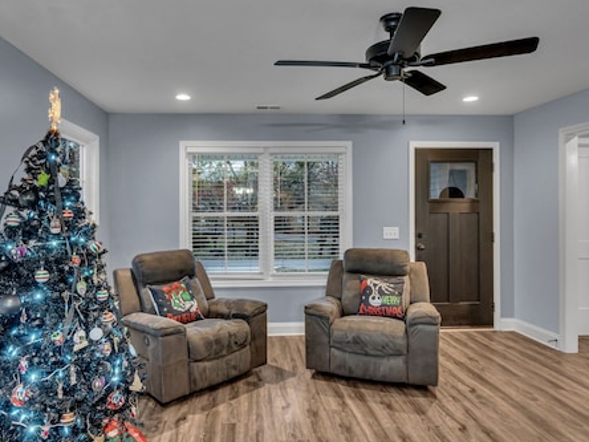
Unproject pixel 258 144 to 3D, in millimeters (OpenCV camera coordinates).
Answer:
(-448, -910, 4535)

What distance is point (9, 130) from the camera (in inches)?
96.0

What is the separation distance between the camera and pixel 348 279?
13.0 ft

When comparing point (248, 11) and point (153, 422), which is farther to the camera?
point (153, 422)

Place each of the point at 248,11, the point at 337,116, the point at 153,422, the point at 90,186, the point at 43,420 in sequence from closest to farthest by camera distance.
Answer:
the point at 43,420 < the point at 248,11 < the point at 153,422 < the point at 90,186 < the point at 337,116

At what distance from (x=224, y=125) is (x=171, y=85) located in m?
1.16

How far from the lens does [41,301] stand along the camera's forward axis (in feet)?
5.74

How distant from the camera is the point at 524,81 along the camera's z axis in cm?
366

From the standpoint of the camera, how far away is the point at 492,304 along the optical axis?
4967 millimetres

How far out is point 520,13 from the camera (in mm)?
2385

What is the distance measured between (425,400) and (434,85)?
7.72 feet

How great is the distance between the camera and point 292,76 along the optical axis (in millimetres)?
3245

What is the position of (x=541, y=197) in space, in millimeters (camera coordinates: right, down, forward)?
(2720, -263, 4542)

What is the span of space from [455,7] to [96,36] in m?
2.19

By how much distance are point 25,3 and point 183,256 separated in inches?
91.0

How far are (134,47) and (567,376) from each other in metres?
4.48

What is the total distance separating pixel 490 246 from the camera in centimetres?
494

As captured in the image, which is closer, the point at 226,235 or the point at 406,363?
the point at 406,363

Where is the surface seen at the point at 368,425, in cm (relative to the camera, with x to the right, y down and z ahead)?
(50, 142, 271)

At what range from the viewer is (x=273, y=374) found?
11.4 feet

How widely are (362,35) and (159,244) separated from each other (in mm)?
3116

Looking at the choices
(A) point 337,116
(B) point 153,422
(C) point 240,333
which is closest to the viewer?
(B) point 153,422

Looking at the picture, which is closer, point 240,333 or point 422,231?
point 240,333
